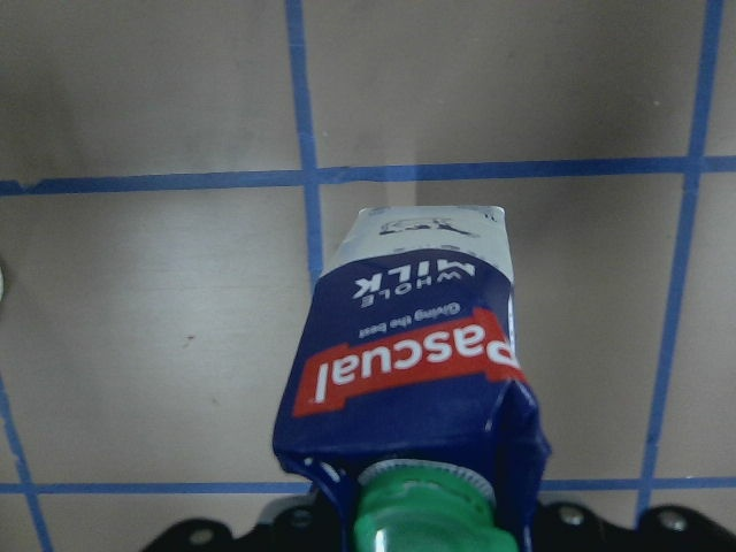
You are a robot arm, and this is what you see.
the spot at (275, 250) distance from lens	35 centimeters.
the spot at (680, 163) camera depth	32 centimeters.
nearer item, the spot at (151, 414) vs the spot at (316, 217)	The spot at (316, 217).
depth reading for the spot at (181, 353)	38 centimeters.
